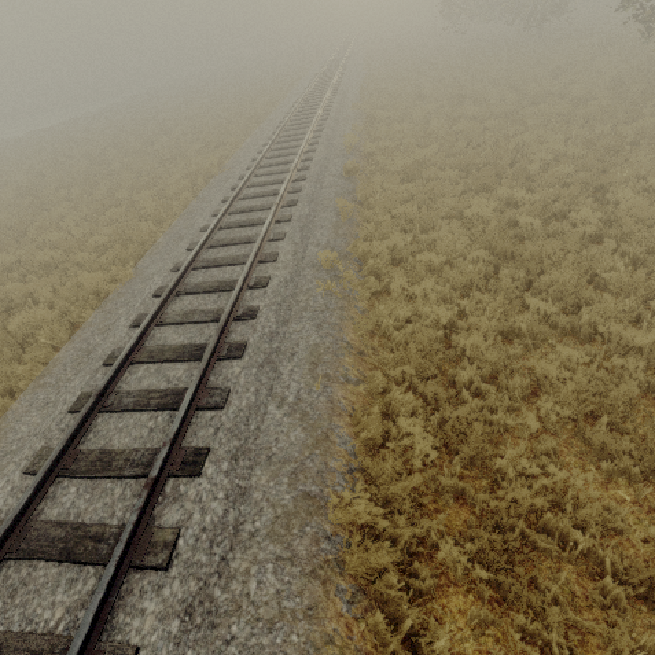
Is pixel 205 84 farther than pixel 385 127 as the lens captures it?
Yes

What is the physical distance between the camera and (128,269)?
11124 mm

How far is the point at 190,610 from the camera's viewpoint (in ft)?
13.2

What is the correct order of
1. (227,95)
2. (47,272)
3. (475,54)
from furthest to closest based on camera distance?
(227,95) > (475,54) > (47,272)

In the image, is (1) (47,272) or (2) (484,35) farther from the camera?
(2) (484,35)

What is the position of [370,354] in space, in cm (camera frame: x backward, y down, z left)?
(-746, 46, -68)

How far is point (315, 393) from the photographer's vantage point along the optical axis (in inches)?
249

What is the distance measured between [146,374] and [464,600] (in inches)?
208

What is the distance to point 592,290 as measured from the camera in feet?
25.1

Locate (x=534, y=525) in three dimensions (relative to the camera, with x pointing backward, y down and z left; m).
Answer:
(-5.04, 2.15, -2.23)

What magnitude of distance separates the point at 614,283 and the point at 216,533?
303 inches

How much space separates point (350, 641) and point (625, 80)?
23.6 meters

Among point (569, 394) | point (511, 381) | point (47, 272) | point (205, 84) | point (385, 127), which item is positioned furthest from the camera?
point (205, 84)

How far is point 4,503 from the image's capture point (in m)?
5.17

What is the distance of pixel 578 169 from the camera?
39.9 feet

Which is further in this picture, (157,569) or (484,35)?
(484,35)

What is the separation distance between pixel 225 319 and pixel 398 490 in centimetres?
407

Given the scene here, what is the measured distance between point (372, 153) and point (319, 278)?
895cm

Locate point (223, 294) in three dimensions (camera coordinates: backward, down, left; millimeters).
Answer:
(-8665, -666, 2127)

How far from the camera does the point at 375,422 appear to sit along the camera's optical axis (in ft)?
19.0

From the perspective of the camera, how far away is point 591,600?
434 cm
